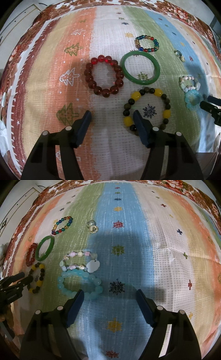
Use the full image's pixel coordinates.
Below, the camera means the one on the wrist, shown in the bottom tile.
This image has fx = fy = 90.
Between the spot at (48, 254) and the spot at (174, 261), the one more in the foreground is the spot at (174, 261).
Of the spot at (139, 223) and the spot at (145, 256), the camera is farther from the spot at (139, 223).
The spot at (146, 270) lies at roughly 12 cm from the camera.
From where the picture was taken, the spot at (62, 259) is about 15 cm away.
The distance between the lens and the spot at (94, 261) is 13 cm.
